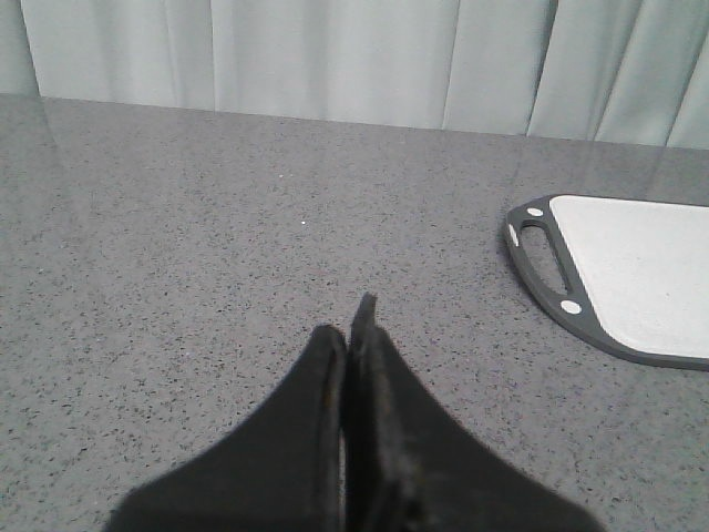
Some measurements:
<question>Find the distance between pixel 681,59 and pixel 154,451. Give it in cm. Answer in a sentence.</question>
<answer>The Euclidean distance from pixel 681,59 to pixel 154,451 measures 74.4 centimeters.</answer>
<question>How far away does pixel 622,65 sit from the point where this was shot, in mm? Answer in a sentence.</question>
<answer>Relative to the camera, pixel 622,65 sits at a depth of 694 millimeters.</answer>
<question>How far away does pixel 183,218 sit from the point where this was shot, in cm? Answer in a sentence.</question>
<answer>The estimated depth of pixel 183,218 from the camera is 52.2 centimeters.</answer>
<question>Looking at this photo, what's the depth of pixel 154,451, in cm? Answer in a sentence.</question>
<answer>Along the camera's viewing axis, pixel 154,451 is 31.0 centimeters out.</answer>
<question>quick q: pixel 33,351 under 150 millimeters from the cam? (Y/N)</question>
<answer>N.</answer>
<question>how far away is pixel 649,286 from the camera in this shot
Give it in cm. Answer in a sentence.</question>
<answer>The range from the camera to pixel 649,286 is 45.8 centimeters.</answer>
